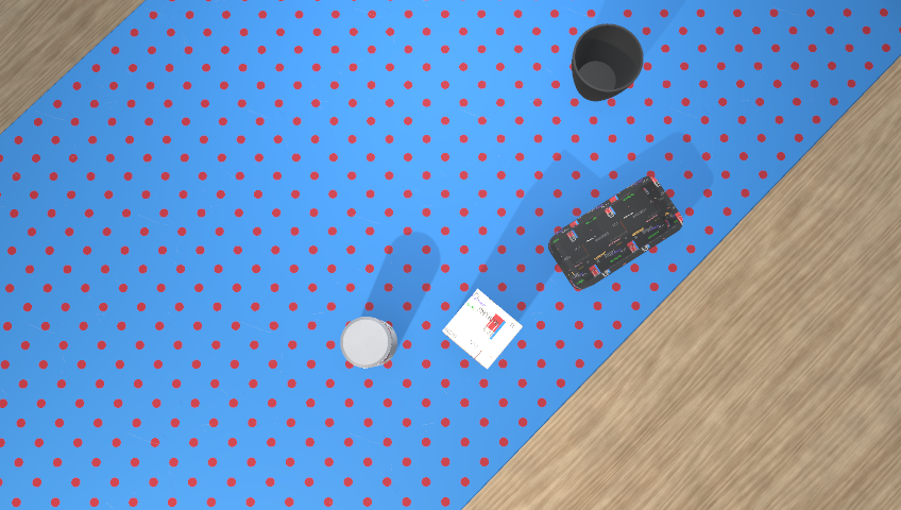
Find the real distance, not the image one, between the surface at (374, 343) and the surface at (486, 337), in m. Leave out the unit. 0.152
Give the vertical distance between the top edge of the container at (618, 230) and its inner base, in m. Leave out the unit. 0.056
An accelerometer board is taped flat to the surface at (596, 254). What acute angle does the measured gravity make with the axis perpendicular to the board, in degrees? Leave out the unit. 0
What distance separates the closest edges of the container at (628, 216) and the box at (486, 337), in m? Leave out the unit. 0.107
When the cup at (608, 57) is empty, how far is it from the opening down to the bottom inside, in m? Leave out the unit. 0.094
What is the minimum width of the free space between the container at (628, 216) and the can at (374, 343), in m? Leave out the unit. 0.252
